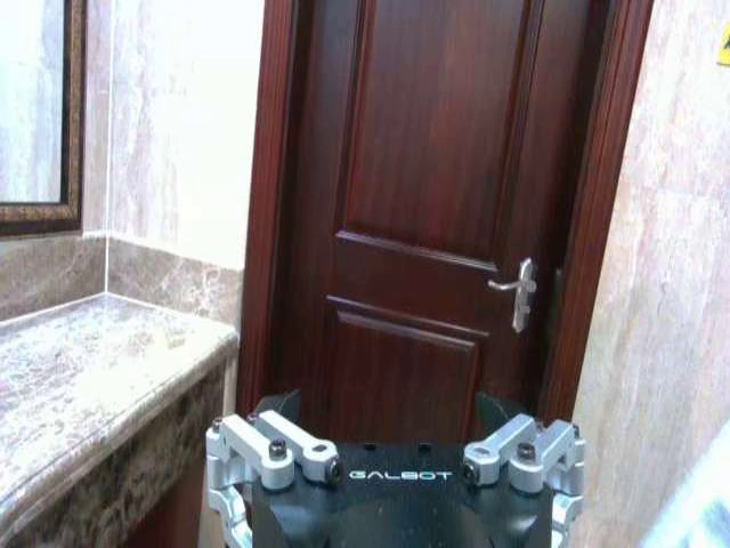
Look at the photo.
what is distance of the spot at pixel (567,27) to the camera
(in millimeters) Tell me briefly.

From where the picture was taken, the spot at pixel (567,27) is about 842 mm away.

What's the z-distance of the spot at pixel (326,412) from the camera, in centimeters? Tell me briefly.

In this image, the depth of the spot at pixel (326,412) is roughly 100.0 cm.

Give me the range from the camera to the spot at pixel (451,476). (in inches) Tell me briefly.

The spot at pixel (451,476) sits 4.8 in from the camera.

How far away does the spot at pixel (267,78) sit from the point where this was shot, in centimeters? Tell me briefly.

From where the picture was taken, the spot at pixel (267,78) is about 81.7 cm away.

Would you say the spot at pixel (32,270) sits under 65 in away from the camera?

Yes.

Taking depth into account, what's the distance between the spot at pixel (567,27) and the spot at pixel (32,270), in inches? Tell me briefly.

Going straight from the spot at pixel (567,27) to the spot at pixel (32,270) covers 47.2 in.

